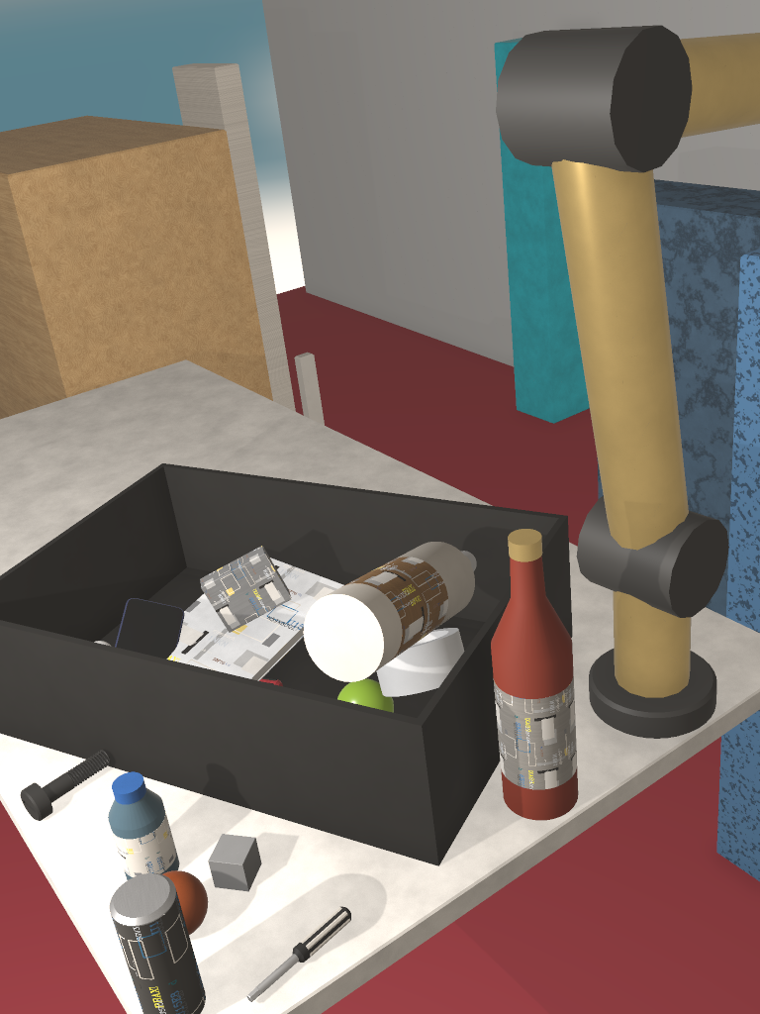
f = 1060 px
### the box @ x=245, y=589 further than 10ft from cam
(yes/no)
no

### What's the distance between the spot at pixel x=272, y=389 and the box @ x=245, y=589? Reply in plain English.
approx 8.1ft

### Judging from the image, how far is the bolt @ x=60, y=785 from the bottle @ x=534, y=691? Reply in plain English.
Around 1.7ft.

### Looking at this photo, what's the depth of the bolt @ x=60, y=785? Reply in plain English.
I'd estimate 3.8ft.

